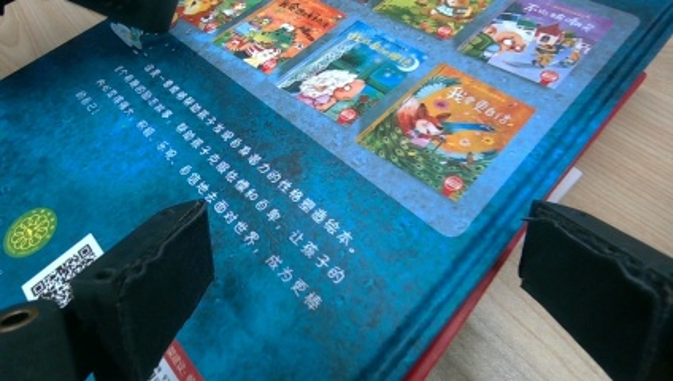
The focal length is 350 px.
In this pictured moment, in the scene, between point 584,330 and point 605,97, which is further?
point 605,97

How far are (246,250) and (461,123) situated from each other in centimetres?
8.7

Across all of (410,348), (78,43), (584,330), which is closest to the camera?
(584,330)

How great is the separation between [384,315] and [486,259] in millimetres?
35

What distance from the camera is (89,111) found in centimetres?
15.2

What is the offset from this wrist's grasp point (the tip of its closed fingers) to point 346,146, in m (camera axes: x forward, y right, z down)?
(0.012, -0.005, -0.022)

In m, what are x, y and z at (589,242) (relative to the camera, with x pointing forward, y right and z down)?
(0.067, 0.050, 0.010)

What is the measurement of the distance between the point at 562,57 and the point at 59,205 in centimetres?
20.3

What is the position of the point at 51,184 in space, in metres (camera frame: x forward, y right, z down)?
(0.135, -0.112, -0.002)

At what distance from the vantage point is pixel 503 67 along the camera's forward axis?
0.136m

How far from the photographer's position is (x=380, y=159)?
120 mm

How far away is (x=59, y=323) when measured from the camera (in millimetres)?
50

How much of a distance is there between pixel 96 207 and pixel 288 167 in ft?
0.239

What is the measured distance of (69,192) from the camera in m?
0.131

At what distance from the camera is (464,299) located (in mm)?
97

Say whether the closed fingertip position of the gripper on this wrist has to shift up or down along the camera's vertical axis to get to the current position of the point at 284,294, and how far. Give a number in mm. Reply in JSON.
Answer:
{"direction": "down", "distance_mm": 24}

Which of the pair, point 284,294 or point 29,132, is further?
point 29,132

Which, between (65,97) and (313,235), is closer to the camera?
(313,235)

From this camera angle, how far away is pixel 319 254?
106 mm

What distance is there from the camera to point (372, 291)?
0.099m

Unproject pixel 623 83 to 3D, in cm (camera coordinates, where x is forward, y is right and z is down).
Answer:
(12.7, 10.7, -4.0)

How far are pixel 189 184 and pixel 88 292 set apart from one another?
7.2 cm

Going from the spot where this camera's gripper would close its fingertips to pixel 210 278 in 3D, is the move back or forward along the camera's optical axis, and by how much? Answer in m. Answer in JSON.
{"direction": "back", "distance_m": 0.026}

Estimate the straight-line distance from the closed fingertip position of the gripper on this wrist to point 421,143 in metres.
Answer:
0.033

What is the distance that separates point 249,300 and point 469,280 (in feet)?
0.211

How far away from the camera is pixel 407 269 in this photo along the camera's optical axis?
101 millimetres

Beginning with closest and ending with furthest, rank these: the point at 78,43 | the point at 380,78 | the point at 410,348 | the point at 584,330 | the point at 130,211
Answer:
the point at 584,330 → the point at 410,348 → the point at 130,211 → the point at 380,78 → the point at 78,43
